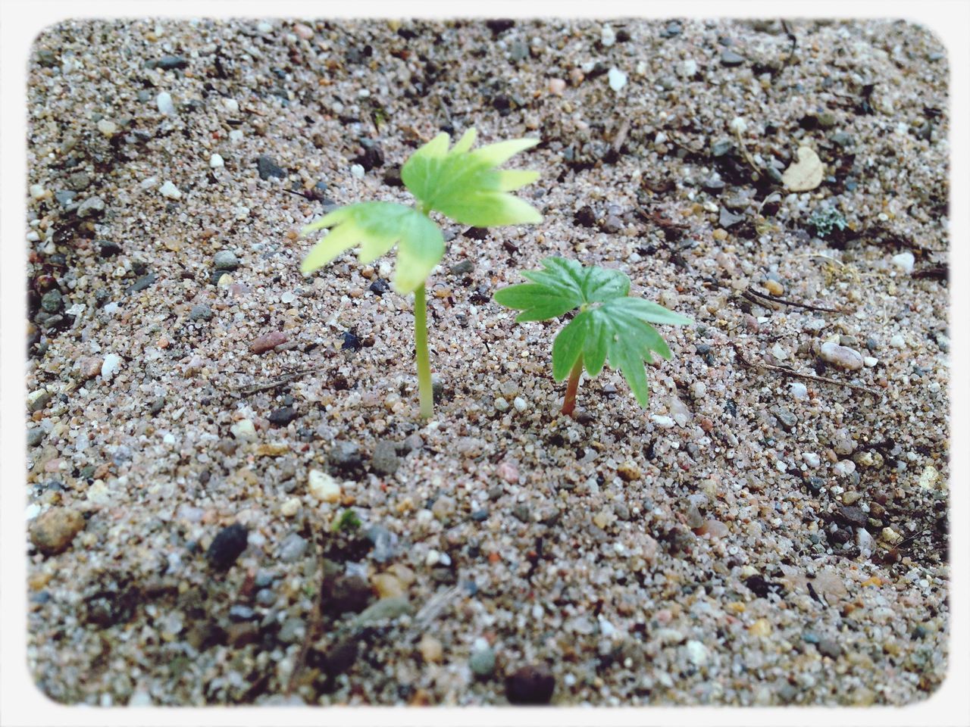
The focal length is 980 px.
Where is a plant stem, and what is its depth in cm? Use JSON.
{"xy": [423, 354], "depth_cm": 18.0}
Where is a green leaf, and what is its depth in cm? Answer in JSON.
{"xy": [594, 320], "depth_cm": 17.7}
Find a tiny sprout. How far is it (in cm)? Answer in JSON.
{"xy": [414, 228], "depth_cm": 15.8}
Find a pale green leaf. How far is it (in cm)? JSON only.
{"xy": [380, 239], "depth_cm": 15.6}
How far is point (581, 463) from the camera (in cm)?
19.0
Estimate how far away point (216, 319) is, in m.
0.209
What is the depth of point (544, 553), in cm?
17.3
